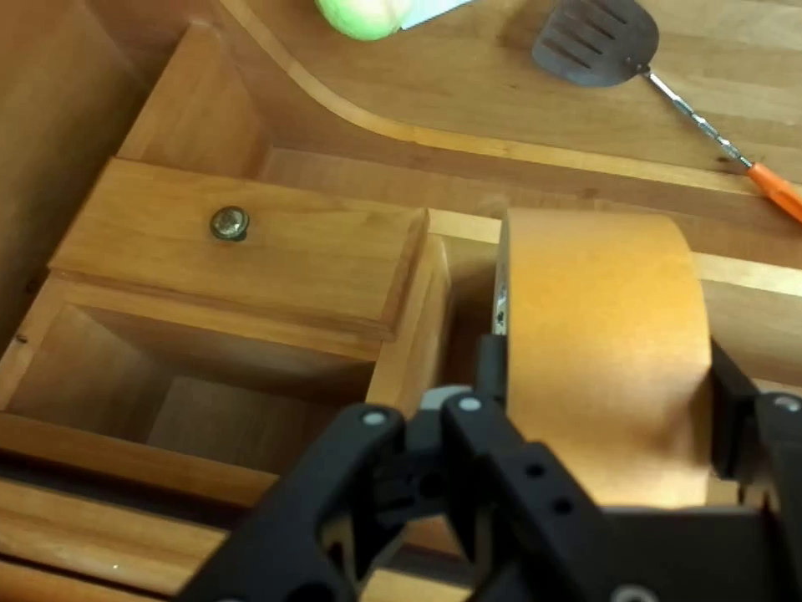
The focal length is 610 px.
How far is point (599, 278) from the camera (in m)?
0.156
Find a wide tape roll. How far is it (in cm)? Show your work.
Location: (601, 316)
Endpoints: (508, 357), (710, 359)
Size in the image = √((710 − 508)² + (359 − 357)²) = 202 px
Physical size ≈ 4.8 cm
Distance from the camera = focal length × physical size / size in the image = 610 × 4.8 / 202 = 14.5 cm
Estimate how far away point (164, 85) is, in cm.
43.8
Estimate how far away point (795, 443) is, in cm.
10.5
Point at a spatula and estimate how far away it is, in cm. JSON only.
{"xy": [597, 40], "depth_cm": 39.9}
